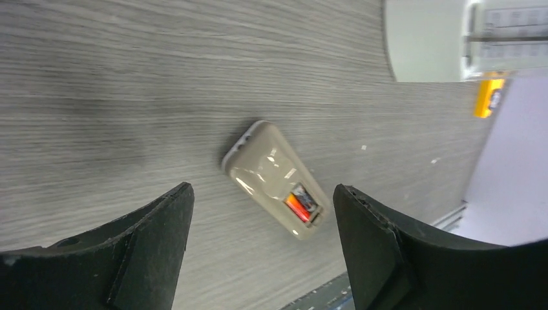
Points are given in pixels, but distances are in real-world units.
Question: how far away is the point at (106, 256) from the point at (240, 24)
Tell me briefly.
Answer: roughly 14.9 centimetres

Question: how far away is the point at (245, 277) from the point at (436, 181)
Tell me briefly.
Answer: roughly 41.4 centimetres

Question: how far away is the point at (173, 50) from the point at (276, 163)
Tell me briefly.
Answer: roughly 10.6 centimetres

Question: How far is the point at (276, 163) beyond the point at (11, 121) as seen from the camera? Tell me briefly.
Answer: That's about 9.4 centimetres.

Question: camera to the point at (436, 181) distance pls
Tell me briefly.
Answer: The camera is 50.8 centimetres from the point at (436, 181).

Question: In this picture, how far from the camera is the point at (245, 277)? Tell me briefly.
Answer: The camera is 25.9 centimetres from the point at (245, 277).

